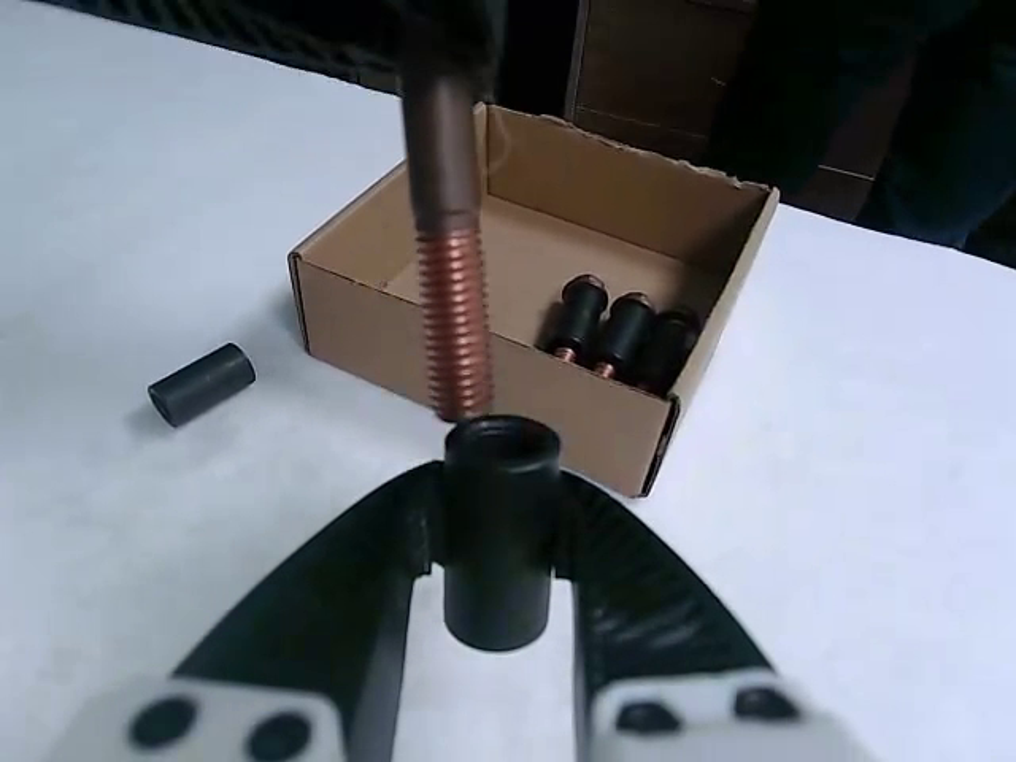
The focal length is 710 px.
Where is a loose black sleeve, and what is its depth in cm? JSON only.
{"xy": [202, 383], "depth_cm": 26.7}
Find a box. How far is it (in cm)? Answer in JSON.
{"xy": [548, 404], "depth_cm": 25.5}
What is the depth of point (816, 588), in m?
0.239
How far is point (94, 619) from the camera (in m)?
0.207
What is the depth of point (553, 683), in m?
0.207
